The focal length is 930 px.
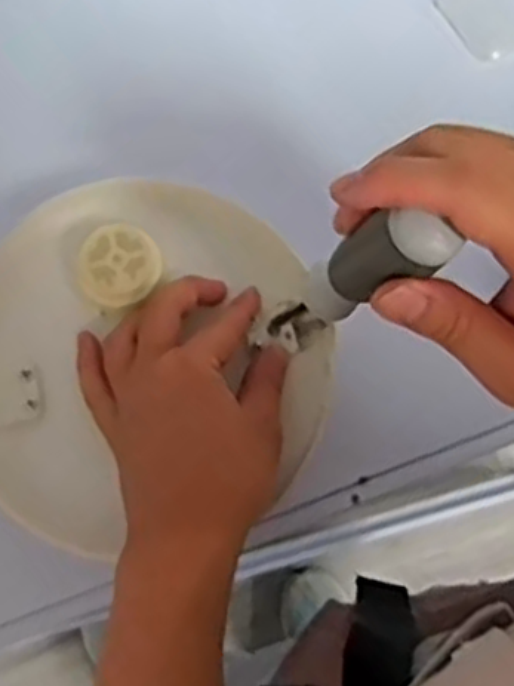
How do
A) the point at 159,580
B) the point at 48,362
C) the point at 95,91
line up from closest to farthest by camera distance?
the point at 159,580 → the point at 48,362 → the point at 95,91

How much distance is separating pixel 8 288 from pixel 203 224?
0.120m

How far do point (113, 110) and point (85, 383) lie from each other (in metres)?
0.189

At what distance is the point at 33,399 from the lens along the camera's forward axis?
0.513m

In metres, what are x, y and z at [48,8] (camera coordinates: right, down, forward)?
(-0.140, -0.224, 0.590)

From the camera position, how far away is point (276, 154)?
1.965 feet

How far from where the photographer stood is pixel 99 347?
20.26 inches

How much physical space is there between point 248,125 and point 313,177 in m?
0.054

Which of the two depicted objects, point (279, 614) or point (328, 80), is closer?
point (328, 80)

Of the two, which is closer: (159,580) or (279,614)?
(159,580)

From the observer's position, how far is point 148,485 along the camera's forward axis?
0.447 meters

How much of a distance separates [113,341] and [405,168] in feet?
0.791

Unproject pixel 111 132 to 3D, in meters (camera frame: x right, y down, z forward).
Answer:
(-0.094, -0.137, 0.586)

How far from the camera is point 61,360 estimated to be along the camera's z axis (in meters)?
0.522

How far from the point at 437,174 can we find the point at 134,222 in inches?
10.62

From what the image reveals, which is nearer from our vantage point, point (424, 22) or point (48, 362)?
point (48, 362)

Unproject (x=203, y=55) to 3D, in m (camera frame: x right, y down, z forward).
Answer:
(-0.035, -0.188, 0.590)

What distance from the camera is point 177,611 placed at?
0.413 m

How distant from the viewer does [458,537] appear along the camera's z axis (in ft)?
4.994

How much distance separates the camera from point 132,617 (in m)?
0.412

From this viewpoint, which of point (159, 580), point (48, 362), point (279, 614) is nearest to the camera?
point (159, 580)

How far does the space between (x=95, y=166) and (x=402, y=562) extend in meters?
1.099

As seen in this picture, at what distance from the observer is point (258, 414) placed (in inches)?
18.60
